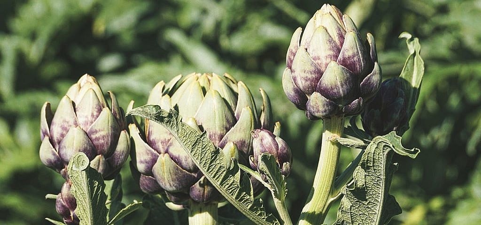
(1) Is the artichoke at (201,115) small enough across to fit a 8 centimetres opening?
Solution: No.
